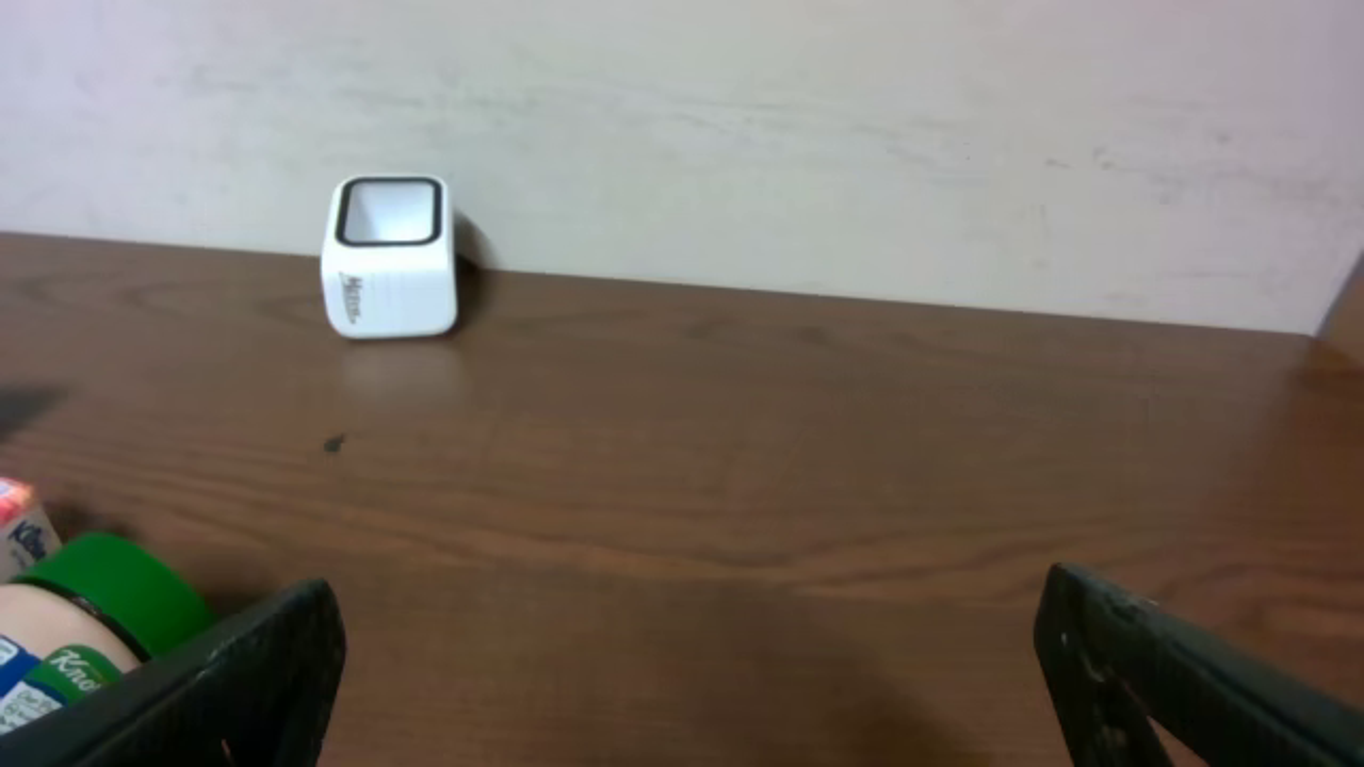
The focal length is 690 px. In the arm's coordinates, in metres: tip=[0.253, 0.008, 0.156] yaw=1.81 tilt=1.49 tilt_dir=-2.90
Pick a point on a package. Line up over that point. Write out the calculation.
Package: at (30, 529)
Spot straight below the gripper: below the image
Gap right in the image ≈ -0.253 m
Gap up in the image ≈ 0.142 m
Image right, in the arm's axes = (cos(yaw), sin(yaw)) = (cos(1.81), sin(1.81)) = (-0.237, 0.972)
Image up, in the arm's axes = (-sin(yaw), cos(yaw)) = (-0.972, -0.237)
Move = gap right · image right + gap up · image up = -0.253 · (-0.237, 0.972) + 0.142 · (-0.972, -0.237) = (-0.078, -0.280) m
New position = tip + move = (0.253, 0.008) + (-0.078, -0.280) = (0.175, -0.272) m
Distance to move = √((-0.078)² + (-0.280)²) = 0.291 m
Lined up before moving (within 0.02 m)? 0.291 ≥ 0.02, so no
